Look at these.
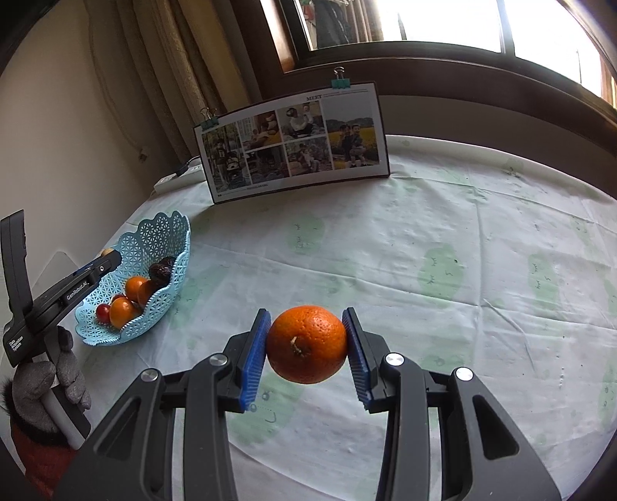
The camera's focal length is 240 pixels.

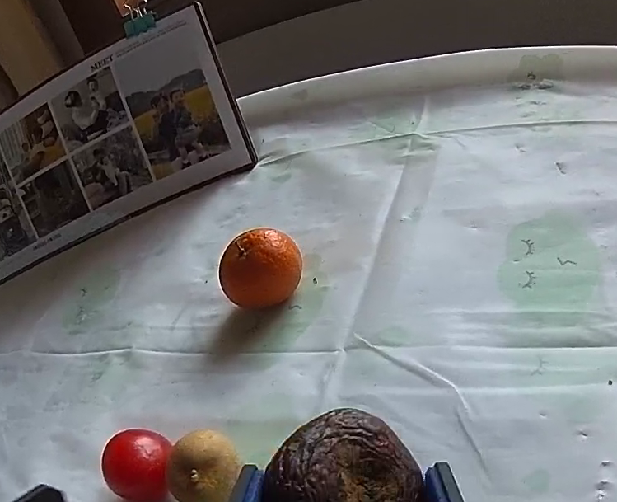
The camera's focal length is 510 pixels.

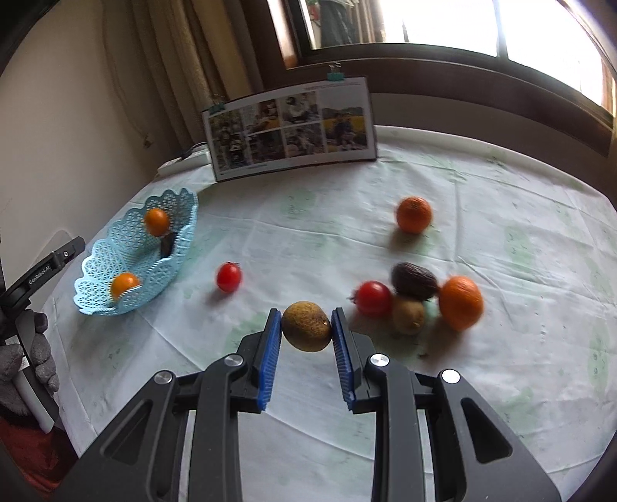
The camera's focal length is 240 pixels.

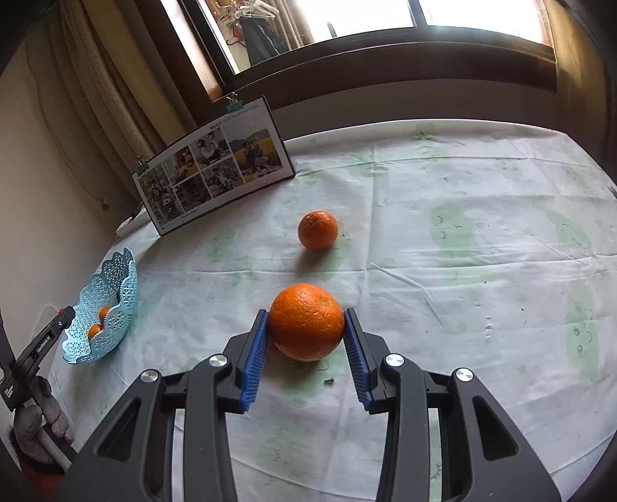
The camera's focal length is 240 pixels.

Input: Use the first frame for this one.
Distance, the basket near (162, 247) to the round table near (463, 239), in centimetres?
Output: I'd say 39.3 centimeters.
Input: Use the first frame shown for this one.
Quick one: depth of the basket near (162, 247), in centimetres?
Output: 30.9 centimeters.
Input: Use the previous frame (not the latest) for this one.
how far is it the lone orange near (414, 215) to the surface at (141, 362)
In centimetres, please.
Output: About 30.4 centimeters, straight-line.
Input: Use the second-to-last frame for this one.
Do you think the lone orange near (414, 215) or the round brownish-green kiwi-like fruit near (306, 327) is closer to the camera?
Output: The closer one is the round brownish-green kiwi-like fruit.
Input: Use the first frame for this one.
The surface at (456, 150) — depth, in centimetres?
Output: It's 30.6 centimeters away.
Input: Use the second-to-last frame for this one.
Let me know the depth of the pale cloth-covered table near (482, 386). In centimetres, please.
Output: 11.0 centimeters, roughly.
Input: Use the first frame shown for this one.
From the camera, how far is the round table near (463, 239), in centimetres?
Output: 20.9 centimeters, roughly.
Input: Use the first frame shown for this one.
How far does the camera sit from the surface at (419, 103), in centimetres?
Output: 49.2 centimeters, roughly.
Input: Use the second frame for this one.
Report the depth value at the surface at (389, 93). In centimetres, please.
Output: 40.1 centimeters, roughly.
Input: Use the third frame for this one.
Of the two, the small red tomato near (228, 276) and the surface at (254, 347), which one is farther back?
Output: The small red tomato near (228, 276) is further away.
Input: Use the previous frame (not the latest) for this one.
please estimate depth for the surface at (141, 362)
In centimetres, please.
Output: Looks like 17.5 centimeters.
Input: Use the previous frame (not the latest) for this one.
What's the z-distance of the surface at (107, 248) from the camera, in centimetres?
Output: Somewhere near 27.2 centimeters.
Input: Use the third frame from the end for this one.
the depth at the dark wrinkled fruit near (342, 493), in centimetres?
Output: 9.8 centimeters, roughly.
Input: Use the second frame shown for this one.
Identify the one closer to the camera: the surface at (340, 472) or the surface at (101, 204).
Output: the surface at (340, 472)
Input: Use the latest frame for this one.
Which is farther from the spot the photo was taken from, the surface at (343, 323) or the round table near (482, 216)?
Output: The round table near (482, 216) is farther.
